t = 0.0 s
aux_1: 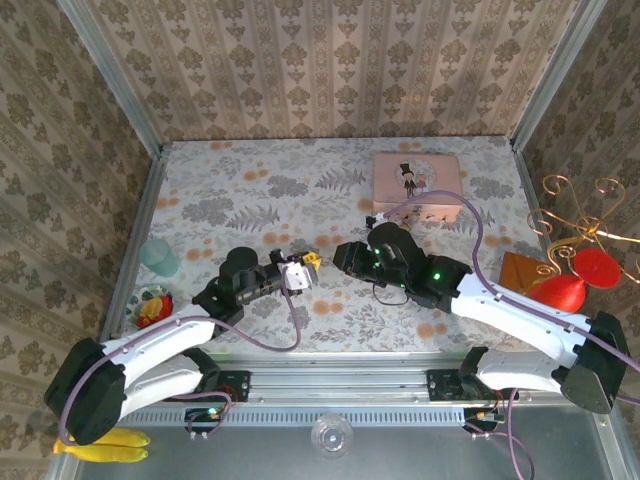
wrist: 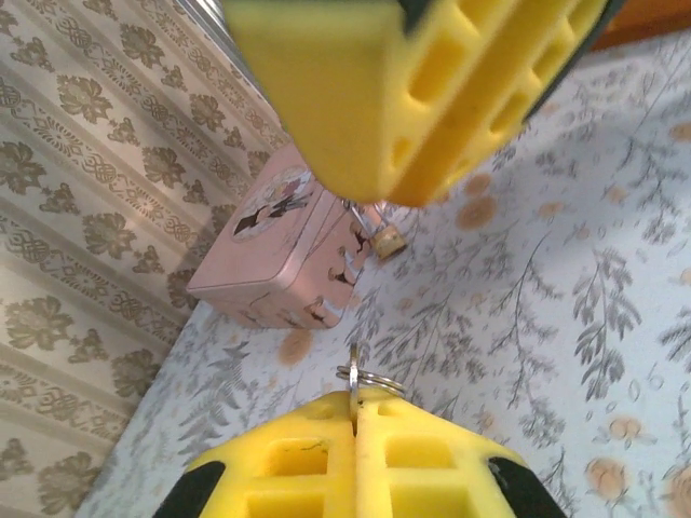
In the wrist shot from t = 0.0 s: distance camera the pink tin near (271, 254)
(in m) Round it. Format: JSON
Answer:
{"estimate_m": 0.40}
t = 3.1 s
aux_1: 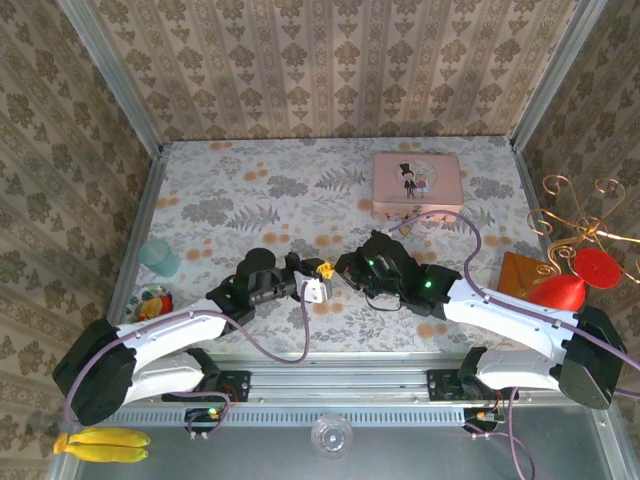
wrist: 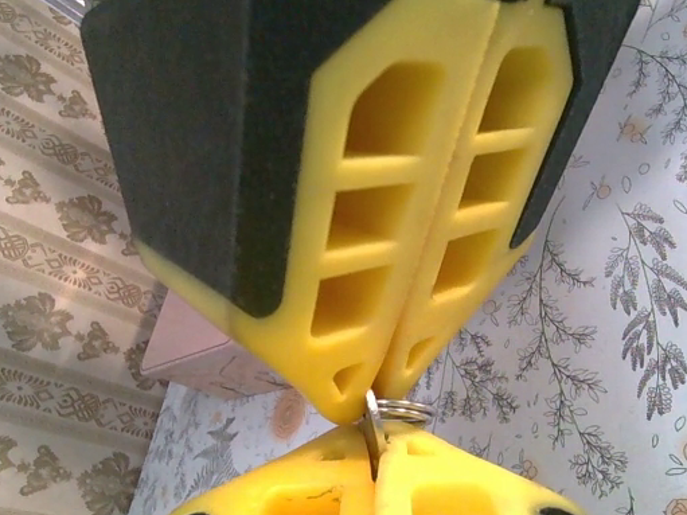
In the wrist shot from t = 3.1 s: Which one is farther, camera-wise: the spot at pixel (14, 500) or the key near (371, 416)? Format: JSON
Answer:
{"estimate": "spot at pixel (14, 500)"}
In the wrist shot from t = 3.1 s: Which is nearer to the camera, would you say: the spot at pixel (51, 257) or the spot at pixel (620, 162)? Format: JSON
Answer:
{"estimate": "spot at pixel (620, 162)"}
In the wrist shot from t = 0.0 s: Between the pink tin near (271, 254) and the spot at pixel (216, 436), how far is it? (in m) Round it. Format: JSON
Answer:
{"estimate_m": 0.19}
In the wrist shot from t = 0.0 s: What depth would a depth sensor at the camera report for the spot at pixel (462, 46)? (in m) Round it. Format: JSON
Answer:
{"estimate_m": 0.06}
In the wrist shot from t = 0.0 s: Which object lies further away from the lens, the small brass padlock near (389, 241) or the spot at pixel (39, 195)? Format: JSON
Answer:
{"estimate": "spot at pixel (39, 195)"}
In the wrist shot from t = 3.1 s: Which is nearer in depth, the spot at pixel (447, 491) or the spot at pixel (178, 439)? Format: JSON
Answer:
{"estimate": "spot at pixel (447, 491)"}
